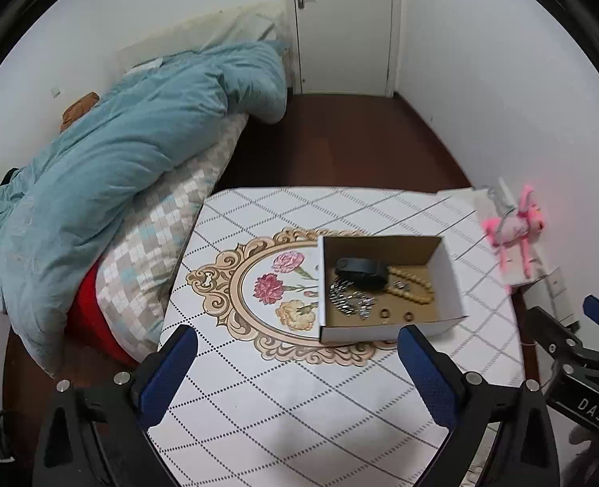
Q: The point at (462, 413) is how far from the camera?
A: ~1.9 inches.
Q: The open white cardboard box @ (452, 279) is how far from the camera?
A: ~10.5 inches.
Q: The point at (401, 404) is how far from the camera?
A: ~9.3 inches.
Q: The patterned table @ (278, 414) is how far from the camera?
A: ~9.5 inches.
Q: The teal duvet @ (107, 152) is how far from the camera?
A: ~12.5 inches.
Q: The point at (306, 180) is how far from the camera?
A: ~46.1 inches.
